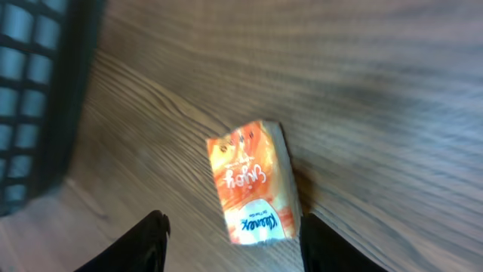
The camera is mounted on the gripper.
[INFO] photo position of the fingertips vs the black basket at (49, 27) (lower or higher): Lower
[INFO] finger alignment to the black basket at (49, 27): Left 18.5 cm, up 6.8 cm
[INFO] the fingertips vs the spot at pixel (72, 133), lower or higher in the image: Lower
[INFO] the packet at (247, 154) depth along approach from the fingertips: 6.9 cm
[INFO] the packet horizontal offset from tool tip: Right 0.5 cm
